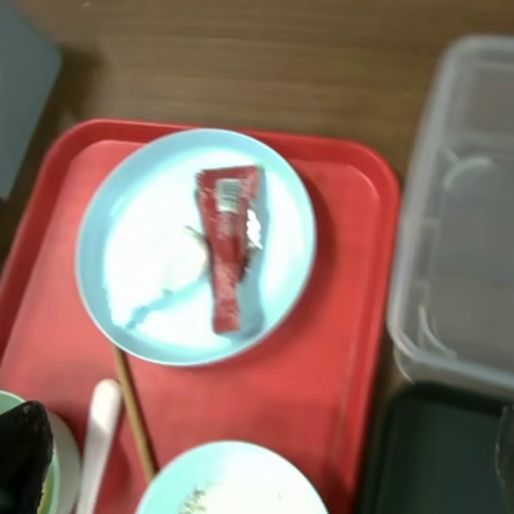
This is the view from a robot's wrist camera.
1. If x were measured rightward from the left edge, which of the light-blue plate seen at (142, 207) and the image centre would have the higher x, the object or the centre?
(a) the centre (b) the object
a
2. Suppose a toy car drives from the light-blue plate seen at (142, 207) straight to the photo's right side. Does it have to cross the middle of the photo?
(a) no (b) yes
b
